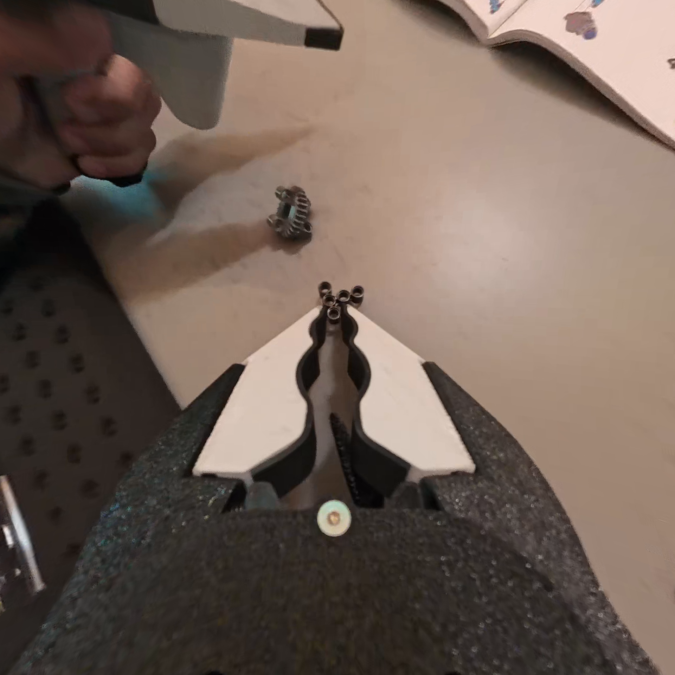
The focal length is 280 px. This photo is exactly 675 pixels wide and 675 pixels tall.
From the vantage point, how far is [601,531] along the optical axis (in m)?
0.126

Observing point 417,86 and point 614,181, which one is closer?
point 614,181

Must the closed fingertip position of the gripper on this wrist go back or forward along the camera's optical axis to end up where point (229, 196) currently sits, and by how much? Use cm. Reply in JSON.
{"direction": "forward", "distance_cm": 3.6}

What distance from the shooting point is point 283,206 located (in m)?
0.165

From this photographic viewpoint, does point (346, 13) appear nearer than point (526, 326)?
No

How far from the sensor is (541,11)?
0.517 feet

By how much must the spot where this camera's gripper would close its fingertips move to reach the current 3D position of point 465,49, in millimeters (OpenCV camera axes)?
(81, -165, 25)

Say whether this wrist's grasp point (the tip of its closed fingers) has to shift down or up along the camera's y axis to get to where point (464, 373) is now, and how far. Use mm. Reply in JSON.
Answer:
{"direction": "down", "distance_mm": 34}

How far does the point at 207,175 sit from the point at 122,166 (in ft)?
0.156

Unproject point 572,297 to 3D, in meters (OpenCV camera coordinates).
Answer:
(0.119, -0.020, 0.144)

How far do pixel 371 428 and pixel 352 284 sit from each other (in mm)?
106

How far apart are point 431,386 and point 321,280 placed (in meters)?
0.103

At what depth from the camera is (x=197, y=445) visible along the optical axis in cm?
6.9

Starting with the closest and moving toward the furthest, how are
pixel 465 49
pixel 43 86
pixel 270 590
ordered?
pixel 270 590 → pixel 43 86 → pixel 465 49

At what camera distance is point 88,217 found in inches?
8.04

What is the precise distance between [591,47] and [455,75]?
0.067m

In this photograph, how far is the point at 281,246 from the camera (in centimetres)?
17.6

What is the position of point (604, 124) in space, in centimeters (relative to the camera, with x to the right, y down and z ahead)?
(14.7, -11.6, 15.5)

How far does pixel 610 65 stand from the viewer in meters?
0.148

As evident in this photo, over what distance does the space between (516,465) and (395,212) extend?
146 millimetres

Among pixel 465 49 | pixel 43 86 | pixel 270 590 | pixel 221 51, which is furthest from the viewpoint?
pixel 465 49

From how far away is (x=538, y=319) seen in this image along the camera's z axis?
5.70 inches

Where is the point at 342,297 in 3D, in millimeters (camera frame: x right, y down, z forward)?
(3, -23, 162)

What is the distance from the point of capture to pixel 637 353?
0.135m

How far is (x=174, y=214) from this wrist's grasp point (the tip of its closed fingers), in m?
0.136

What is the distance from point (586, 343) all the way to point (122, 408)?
24.2 cm

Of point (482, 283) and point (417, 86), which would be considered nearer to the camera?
point (482, 283)
